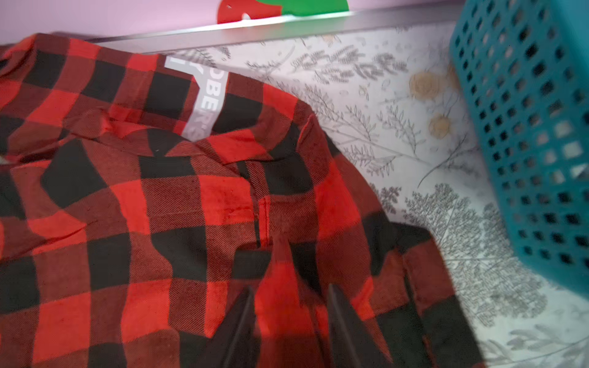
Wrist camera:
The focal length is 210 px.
(1) On which side should I place a label so it stays clear of the shirt at (x=146, y=221), right or left?
Solution: right
(2) Would you need to add to the shirt at (x=146, y=221)'s x-coordinate to reach the centre's x?
Solution: yes
